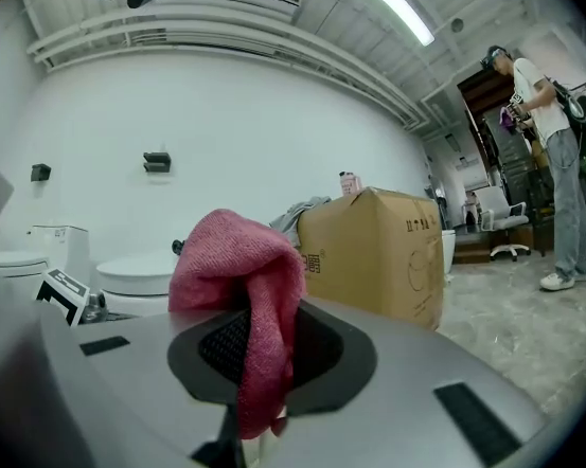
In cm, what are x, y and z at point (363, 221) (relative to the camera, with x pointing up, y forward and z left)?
(3.3, 45.2, -20.7)

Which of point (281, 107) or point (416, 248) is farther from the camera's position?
point (281, 107)

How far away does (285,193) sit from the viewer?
1.212 meters

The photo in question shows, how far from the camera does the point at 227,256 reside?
0.082m

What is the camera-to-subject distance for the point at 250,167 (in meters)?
1.106

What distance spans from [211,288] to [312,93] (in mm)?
2231

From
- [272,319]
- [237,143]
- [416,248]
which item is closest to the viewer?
[272,319]

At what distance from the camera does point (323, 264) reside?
1.997 feet

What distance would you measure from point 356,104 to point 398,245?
8.315ft

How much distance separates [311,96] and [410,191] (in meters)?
2.025

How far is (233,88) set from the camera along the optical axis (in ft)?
3.551

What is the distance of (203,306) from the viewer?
8.6 centimetres

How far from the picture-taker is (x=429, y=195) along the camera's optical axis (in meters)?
2.621

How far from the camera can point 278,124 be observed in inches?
49.24

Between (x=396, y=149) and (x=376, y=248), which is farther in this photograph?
(x=396, y=149)

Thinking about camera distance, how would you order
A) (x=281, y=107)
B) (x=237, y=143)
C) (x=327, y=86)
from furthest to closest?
1. (x=327, y=86)
2. (x=281, y=107)
3. (x=237, y=143)

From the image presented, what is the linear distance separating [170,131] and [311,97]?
1.546 m

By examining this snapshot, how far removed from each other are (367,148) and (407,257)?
6.136 ft

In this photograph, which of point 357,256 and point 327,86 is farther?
point 327,86

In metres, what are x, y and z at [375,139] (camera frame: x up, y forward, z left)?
(1.319, 1.943, -1.204)

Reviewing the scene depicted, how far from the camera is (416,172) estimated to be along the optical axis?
2.498 m

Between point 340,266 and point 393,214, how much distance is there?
9.24 inches

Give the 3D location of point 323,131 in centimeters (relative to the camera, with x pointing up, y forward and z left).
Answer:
(106.6, 148.8, -34.0)
